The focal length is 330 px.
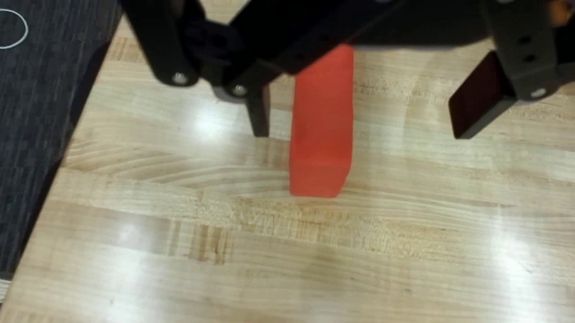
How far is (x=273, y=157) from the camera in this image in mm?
239

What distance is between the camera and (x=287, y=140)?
243 millimetres

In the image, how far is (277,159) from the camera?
0.785 feet

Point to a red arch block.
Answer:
[321, 120]

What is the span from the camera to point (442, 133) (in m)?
0.254
